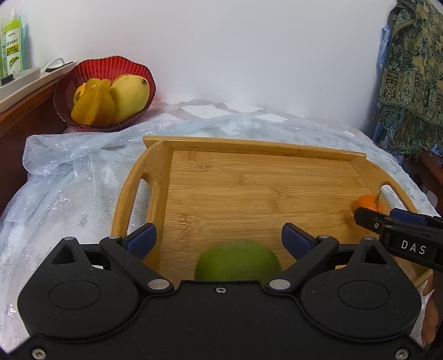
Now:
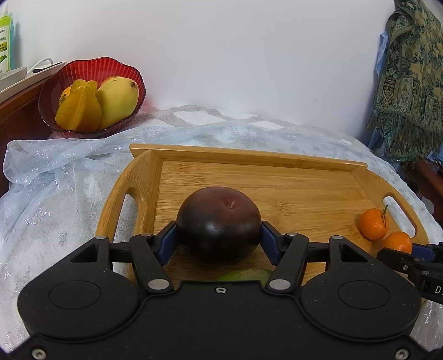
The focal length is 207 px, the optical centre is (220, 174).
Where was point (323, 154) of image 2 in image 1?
[324, 145]
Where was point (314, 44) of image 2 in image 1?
[317, 39]
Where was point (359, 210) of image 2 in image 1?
[356, 197]
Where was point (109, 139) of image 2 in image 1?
[123, 132]
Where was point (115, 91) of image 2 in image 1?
[127, 88]
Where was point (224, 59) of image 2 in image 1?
[230, 55]
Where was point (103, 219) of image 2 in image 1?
[121, 199]
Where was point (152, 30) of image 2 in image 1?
[160, 29]
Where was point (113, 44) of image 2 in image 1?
[122, 43]
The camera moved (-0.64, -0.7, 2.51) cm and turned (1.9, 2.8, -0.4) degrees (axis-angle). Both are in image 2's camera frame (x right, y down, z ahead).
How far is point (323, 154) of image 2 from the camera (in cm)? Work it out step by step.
In image 1: (324, 145)
Lens distortion: too large to triangulate
Estimated depth ~ 36.6 cm
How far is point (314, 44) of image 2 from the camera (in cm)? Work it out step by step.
In image 1: (317, 39)
Lens distortion: too large to triangulate
Estimated depth ~ 43.7 cm
